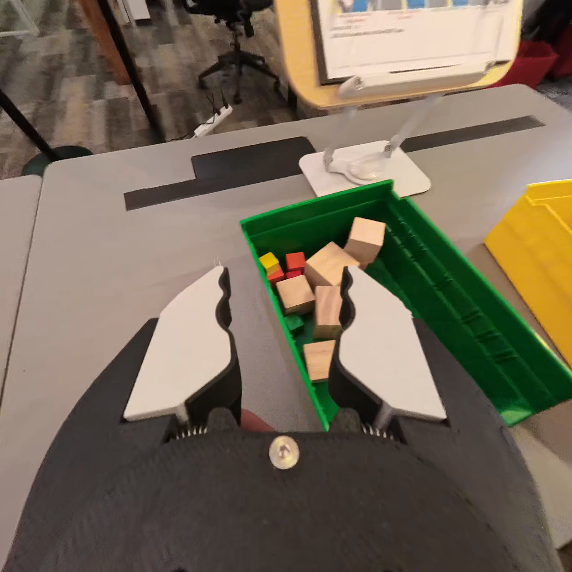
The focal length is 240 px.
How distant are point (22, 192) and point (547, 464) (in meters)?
0.86

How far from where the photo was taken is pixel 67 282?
1.146 ft

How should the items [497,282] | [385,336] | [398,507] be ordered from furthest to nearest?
1. [497,282]
2. [385,336]
3. [398,507]

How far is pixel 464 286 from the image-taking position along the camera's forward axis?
264 mm

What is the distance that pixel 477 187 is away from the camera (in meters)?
0.47

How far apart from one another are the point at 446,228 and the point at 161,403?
48.7cm

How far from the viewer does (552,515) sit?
0.24 meters

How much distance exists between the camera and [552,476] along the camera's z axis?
0.25 meters

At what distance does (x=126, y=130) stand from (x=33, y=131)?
59.5cm

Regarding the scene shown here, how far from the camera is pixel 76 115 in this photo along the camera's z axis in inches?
69.99

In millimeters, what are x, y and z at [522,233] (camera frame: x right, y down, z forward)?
(325, -72, 329)

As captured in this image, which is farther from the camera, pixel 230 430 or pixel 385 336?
pixel 385 336

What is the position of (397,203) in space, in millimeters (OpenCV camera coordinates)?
(146, -108, 315)

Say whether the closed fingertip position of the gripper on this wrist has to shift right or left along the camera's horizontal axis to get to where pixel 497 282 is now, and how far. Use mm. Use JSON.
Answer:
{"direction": "right", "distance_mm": 320}

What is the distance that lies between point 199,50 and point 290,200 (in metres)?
3.06

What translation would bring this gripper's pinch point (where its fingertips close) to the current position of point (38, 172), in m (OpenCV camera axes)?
(-1.386, -0.629, 1.203)

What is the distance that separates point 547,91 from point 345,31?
3.30 metres

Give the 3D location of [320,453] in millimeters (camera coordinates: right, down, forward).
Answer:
(7, 34, 49)

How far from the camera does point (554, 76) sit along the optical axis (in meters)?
2.26

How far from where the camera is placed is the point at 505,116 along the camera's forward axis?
0.60 metres

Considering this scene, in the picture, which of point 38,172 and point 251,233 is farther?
point 38,172

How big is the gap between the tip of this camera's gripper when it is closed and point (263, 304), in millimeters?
202

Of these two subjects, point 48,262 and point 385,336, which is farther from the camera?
point 48,262

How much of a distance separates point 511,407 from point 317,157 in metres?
0.49

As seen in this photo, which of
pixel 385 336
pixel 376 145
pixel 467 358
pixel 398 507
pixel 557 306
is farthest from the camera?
pixel 376 145

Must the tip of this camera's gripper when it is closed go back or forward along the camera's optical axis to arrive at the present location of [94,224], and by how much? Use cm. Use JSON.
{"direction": "forward", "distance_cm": 26.0}

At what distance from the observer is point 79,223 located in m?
0.40
